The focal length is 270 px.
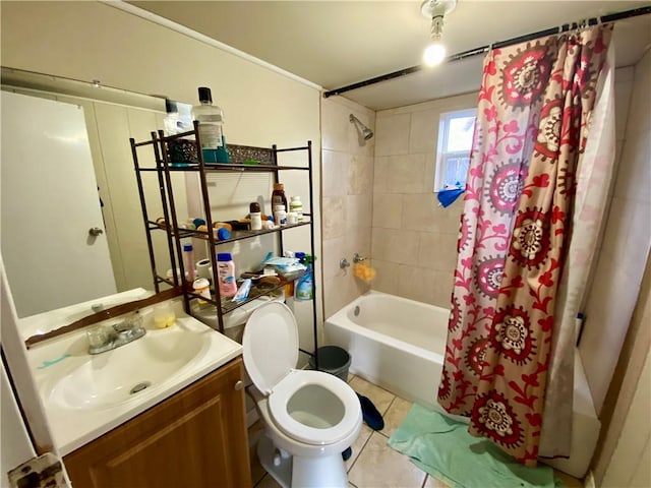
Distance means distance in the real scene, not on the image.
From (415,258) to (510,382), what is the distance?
1.27 meters

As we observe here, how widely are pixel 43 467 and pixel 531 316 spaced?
4.94 feet

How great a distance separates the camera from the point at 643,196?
1.18 m

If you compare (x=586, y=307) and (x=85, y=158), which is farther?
(x=586, y=307)

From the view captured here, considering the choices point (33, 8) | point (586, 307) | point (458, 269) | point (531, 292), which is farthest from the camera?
point (586, 307)

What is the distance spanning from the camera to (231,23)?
3.57 ft

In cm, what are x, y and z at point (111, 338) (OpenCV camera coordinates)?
(-83, 36, 104)

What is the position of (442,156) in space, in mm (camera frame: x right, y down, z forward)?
(950, -712, 2180)

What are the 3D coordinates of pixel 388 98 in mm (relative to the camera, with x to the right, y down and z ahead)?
(471, -1099, 2029)

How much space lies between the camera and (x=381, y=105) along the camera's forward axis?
2.22 meters

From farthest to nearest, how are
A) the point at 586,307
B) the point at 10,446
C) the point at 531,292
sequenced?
the point at 586,307, the point at 531,292, the point at 10,446

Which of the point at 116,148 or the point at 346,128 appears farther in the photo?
the point at 346,128

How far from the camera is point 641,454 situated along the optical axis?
90 centimetres

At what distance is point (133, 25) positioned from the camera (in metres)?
1.01

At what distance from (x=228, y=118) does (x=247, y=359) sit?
116 cm

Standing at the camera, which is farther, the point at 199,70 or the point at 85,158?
the point at 199,70

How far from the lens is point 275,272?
58.2 inches

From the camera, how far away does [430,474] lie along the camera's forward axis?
54.7 inches

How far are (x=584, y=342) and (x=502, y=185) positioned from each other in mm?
1267

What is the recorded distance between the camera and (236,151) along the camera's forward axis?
1.34 m

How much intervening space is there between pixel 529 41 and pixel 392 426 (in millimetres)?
2091

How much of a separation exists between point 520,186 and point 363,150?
1361 mm

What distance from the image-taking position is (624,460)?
39.7 inches
